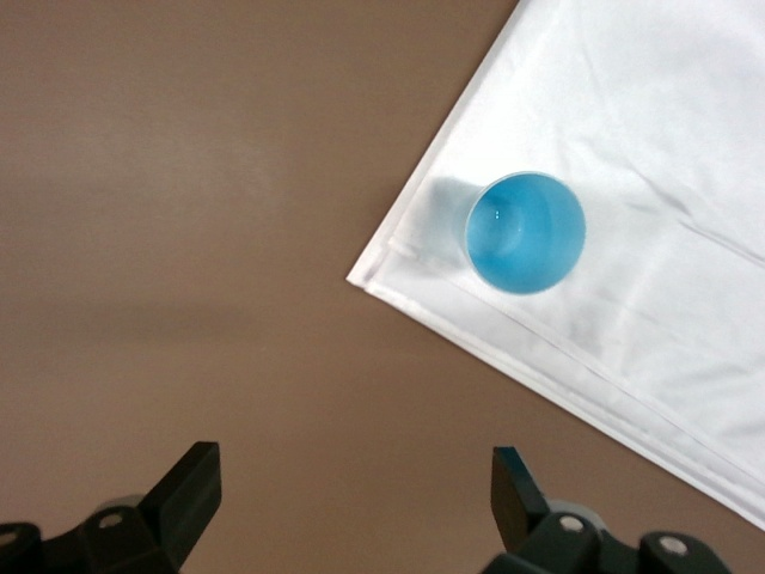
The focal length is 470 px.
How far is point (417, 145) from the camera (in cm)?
35.2
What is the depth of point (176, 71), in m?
0.332
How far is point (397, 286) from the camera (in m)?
0.367
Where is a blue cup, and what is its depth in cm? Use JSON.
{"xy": [524, 233], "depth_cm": 35.9}
